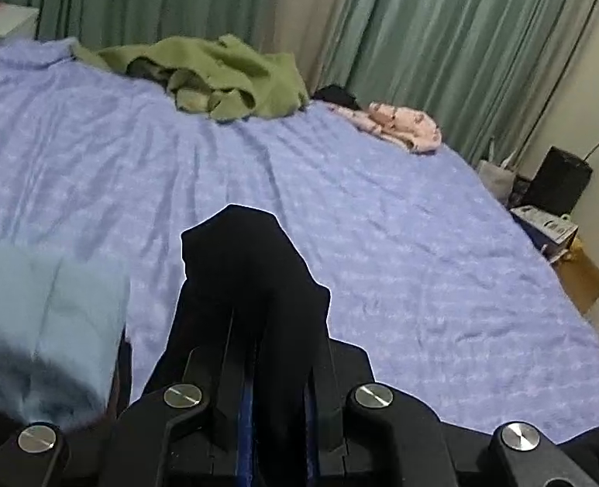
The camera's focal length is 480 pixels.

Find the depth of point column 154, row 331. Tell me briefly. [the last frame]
Its depth is about 2.3ft.
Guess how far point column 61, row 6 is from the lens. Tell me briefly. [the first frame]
That's 6.2ft.
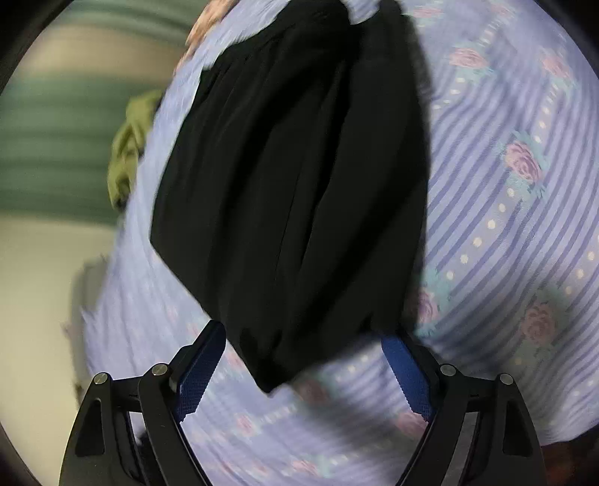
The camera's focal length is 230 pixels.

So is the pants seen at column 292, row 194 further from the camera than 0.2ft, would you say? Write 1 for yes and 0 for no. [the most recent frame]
1
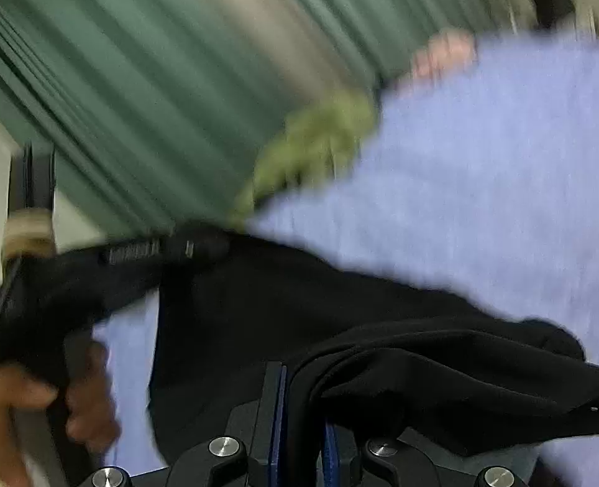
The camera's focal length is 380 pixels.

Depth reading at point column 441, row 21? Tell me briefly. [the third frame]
About 7.1ft from the camera.
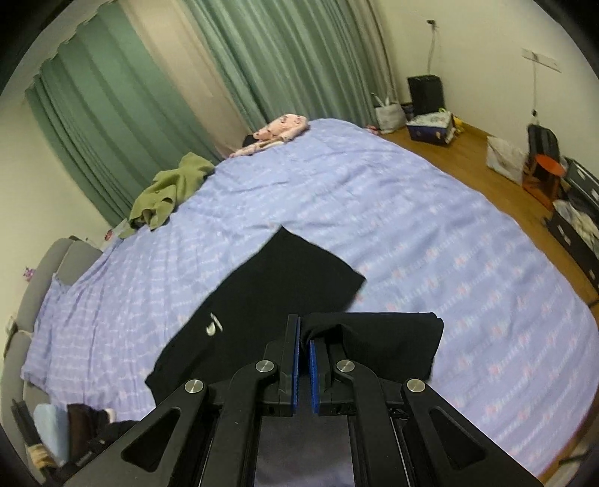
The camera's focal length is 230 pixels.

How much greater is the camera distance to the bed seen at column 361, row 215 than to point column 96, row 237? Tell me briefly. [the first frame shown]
I'd say 1.2ft.
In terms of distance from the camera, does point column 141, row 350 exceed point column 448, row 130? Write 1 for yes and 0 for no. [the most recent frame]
0
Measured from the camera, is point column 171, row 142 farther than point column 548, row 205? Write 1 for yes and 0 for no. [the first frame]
0
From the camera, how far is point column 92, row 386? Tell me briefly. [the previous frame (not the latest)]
It's 0.6ft away.
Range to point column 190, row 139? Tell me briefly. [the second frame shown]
Maybe 0.6ft.
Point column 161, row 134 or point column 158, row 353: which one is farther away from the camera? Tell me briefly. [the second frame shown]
Point column 161, row 134 is further away.
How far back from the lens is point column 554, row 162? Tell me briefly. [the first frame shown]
8.7ft or so.
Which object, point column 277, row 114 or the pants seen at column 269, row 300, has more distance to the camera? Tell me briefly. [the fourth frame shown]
Point column 277, row 114 is deeper.
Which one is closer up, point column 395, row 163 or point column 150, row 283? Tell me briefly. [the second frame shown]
That's point column 395, row 163.
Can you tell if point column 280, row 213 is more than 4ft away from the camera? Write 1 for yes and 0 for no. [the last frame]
0
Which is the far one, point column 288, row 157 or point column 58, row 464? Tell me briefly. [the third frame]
Point column 288, row 157 is deeper.
